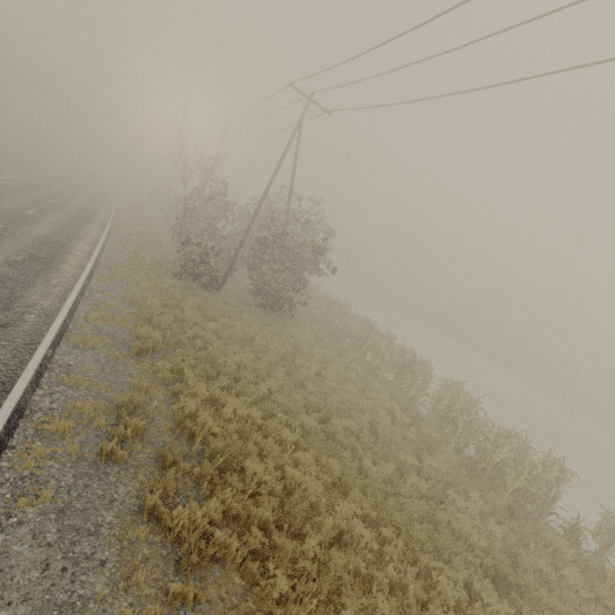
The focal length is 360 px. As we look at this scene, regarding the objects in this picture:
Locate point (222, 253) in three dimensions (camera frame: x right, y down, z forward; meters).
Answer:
(-5.69, -3.60, 23.80)

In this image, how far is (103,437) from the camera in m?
6.34

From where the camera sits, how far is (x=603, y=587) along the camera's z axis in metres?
8.55

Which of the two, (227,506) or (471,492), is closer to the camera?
(227,506)

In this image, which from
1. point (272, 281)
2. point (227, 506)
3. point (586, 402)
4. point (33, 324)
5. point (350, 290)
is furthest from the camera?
point (350, 290)

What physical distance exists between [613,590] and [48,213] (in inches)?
1078

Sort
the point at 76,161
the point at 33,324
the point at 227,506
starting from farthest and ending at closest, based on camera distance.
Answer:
the point at 76,161
the point at 33,324
the point at 227,506

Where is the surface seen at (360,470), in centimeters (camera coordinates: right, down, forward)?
(140, 437, 982)

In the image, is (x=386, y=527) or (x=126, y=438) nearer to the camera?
(x=126, y=438)

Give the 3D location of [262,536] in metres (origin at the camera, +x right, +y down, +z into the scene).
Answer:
(-0.82, 4.08, 6.47)

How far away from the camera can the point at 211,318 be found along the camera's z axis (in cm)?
1580

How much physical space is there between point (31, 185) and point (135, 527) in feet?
100

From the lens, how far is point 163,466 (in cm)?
639

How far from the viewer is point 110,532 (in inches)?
201

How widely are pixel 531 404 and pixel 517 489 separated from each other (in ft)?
75.7

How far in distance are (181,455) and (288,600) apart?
3.16 meters

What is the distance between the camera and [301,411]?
34.3 feet

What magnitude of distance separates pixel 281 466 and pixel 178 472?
2788mm

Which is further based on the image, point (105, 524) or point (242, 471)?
point (242, 471)

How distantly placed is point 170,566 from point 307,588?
2132 mm

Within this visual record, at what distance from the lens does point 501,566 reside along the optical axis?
782cm
